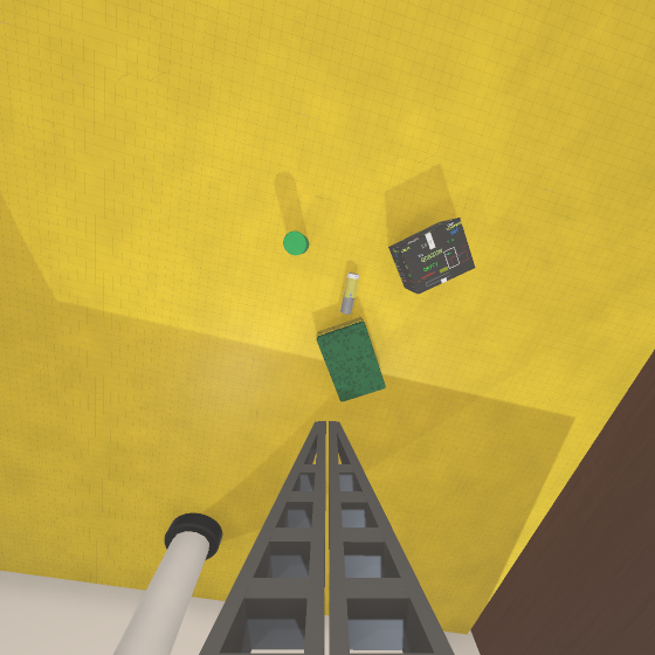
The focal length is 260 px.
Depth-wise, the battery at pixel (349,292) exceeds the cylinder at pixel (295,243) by 6 centimeters.
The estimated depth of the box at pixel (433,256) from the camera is 27 centimeters.
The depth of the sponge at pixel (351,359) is 33 centimeters.
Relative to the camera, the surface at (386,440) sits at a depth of 40 centimeters.
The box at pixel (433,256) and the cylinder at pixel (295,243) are 14 centimeters apart.
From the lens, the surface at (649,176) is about 30 centimeters away.
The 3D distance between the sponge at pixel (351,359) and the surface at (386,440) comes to 16 centimeters.
